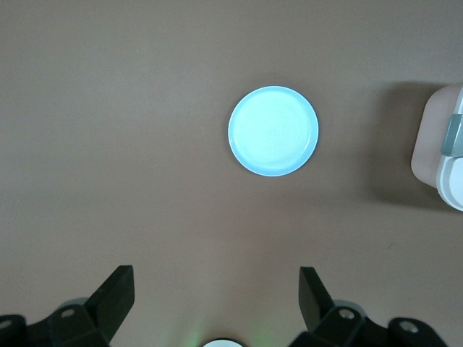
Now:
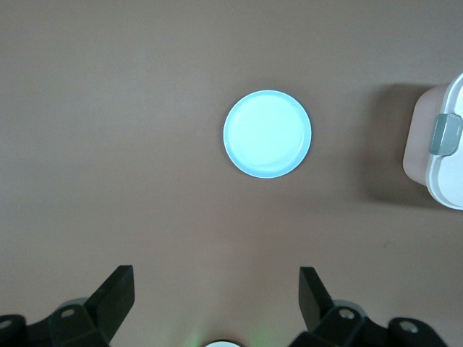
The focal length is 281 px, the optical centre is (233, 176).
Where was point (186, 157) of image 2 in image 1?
[189, 154]
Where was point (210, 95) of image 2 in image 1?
[215, 89]
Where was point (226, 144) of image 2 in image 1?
[230, 140]
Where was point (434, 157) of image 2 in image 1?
[446, 158]
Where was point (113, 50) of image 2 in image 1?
[115, 41]
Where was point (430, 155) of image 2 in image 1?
[441, 156]
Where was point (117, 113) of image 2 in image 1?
[119, 107]
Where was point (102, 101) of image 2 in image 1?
[103, 94]
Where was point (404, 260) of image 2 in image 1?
[408, 261]
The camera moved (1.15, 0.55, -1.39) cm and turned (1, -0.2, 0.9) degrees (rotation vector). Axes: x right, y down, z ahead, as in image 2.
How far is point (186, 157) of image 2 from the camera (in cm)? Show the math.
Same point in image 1: (189, 154)
Lens distortion: small
Without the rotation = (189, 154) rotated by (-1, 0.2, -0.9) degrees = (190, 160)
Shift in x = 190 - 186 = 4 px, too small to triangulate
Depth ≈ 63.5 cm
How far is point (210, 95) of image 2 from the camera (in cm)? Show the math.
Same point in image 1: (215, 89)
Lens distortion: small
Without the rotation = (215, 89) rotated by (-1, 0.2, -0.9) degrees = (215, 95)
Shift in x = 215 - 210 = 5 px, too small to triangulate
Depth ≈ 60.5 cm
